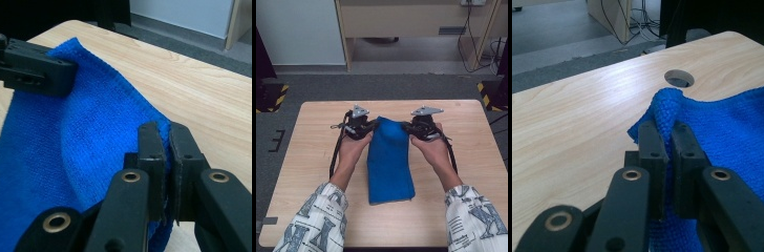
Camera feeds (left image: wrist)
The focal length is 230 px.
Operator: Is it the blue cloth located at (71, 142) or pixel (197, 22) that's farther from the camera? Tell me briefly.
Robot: Pixel (197, 22), I'd say.
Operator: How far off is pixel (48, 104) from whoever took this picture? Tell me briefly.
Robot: Approximately 15.5 cm.
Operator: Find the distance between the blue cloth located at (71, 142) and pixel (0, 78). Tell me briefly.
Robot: About 5.3 cm, straight-line.
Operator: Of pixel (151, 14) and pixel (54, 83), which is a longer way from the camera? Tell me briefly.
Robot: My answer is pixel (151, 14).
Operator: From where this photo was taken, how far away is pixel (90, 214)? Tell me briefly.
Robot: About 6.2 cm.
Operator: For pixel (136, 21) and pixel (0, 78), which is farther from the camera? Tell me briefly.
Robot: Pixel (136, 21) is further.
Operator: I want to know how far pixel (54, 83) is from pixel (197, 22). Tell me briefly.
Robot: Looks like 148.3 cm.
